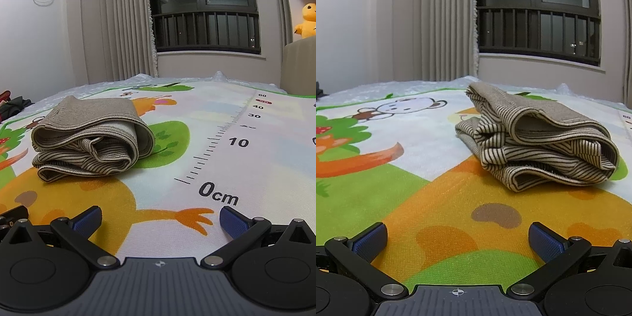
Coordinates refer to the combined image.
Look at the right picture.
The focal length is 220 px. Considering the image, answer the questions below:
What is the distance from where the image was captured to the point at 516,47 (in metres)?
2.13

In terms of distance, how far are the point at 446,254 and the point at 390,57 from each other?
86.36 inches

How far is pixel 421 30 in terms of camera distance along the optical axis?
2.15 m

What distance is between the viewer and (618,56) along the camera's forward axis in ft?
5.43

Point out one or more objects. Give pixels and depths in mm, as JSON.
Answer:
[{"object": "play mat", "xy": [343, 201], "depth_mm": 174}]

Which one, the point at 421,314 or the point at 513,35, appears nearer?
the point at 421,314

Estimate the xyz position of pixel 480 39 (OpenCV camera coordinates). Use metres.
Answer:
(0.096, -1.335, 2.235)

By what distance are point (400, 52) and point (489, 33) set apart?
98.9 cm

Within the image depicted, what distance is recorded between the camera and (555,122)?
0.663 feet

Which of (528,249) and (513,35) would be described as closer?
(528,249)

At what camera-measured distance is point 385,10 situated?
1647 millimetres

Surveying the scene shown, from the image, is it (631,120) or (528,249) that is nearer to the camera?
(528,249)

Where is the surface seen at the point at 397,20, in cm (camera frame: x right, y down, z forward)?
(-74.7, -142.2, 183.5)

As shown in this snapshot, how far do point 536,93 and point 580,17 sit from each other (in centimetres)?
167.0

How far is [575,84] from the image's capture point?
6.451 feet

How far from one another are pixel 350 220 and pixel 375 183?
0.06 metres

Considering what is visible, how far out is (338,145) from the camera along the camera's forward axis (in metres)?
0.30

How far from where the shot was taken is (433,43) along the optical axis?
2.17 metres
